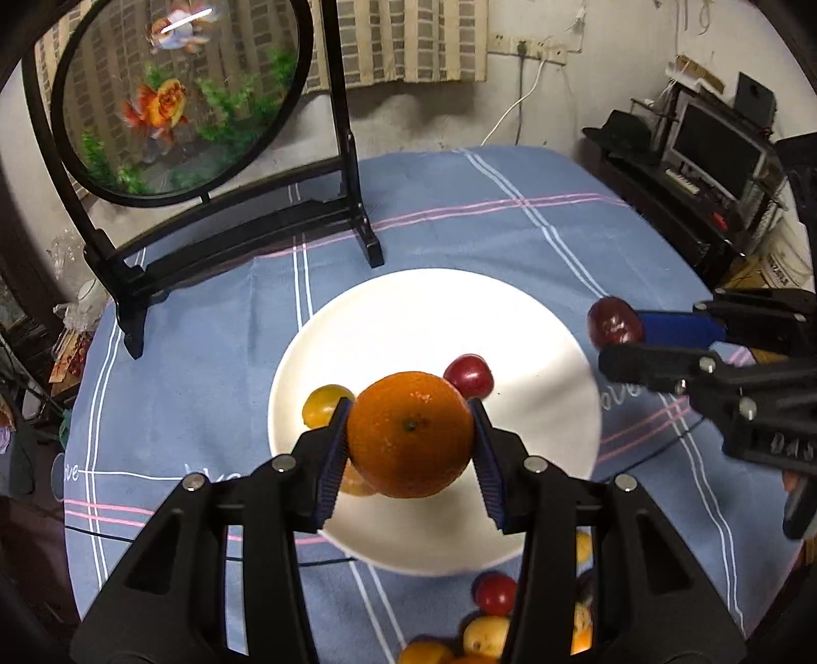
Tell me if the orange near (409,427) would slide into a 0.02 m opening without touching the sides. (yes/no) no
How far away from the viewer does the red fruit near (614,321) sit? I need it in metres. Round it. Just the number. 0.11
